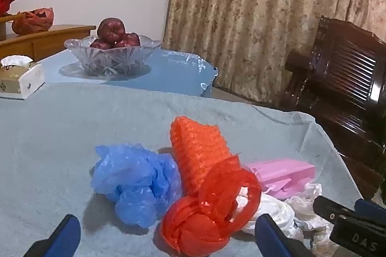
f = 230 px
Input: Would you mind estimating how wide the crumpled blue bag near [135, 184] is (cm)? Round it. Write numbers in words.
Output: eight centimetres
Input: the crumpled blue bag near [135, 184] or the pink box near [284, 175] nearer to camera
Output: the crumpled blue bag
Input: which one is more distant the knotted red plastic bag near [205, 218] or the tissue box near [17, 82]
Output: the tissue box
